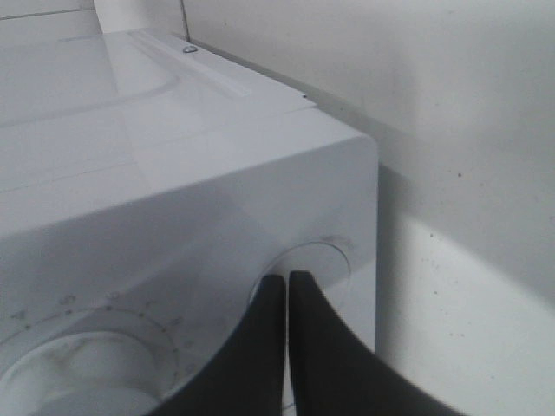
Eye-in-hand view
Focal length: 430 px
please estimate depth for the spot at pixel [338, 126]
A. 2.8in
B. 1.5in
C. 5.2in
C.

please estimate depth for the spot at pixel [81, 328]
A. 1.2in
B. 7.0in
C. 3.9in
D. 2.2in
C.

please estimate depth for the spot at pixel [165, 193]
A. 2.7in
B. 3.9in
B.

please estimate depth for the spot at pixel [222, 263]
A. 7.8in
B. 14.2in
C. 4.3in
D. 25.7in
C.

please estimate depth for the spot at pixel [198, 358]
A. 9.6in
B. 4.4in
B.

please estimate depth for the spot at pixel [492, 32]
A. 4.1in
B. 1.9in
A.

